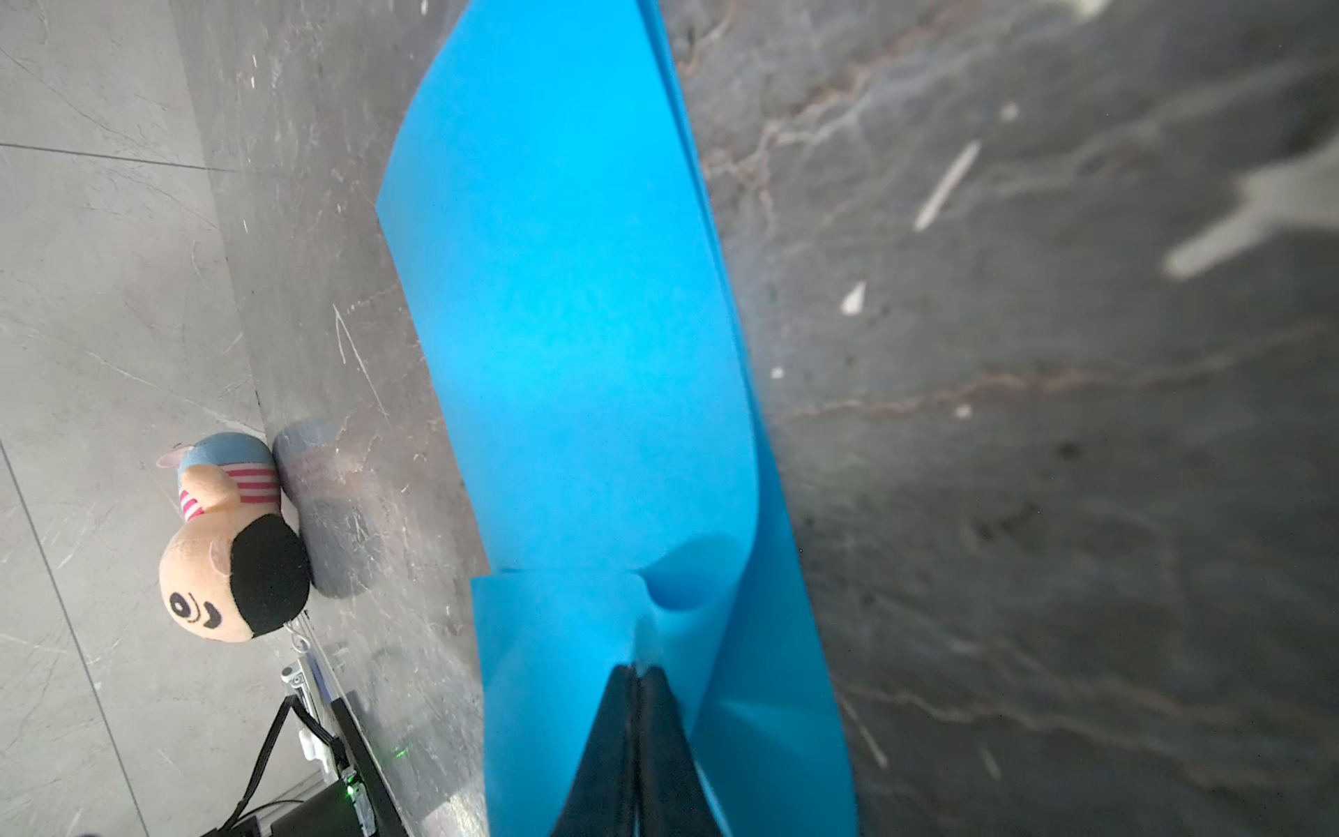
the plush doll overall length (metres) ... 0.16
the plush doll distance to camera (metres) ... 0.37
